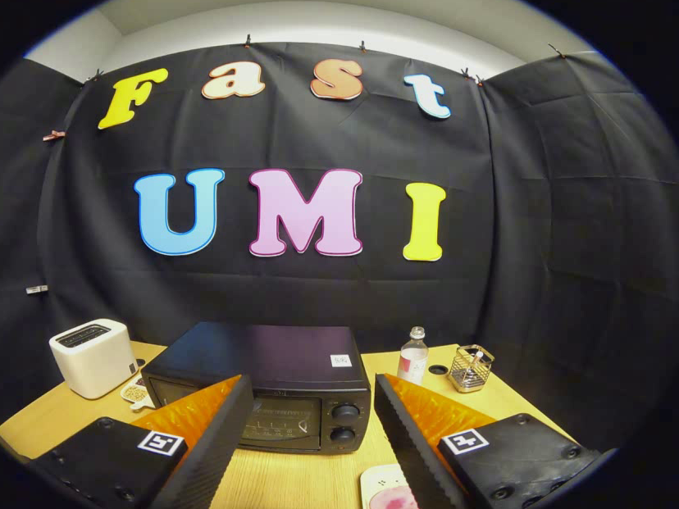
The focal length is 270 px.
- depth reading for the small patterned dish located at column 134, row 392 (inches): 14.9
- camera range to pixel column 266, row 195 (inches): 30.9
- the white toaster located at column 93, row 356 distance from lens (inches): 13.4
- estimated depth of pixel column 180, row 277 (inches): 29.1
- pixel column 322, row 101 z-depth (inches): 31.7
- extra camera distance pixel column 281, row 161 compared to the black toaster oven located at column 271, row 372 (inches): 18.6
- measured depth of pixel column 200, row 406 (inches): 3.6
